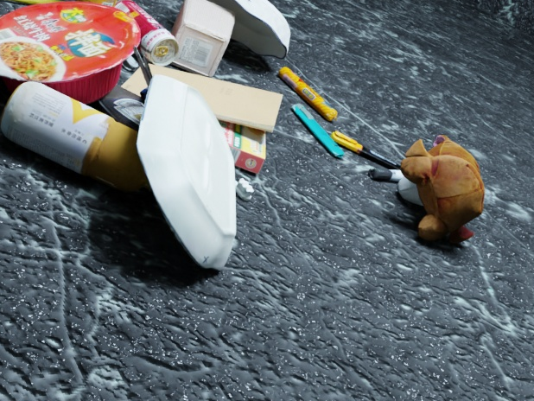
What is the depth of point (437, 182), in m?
1.018
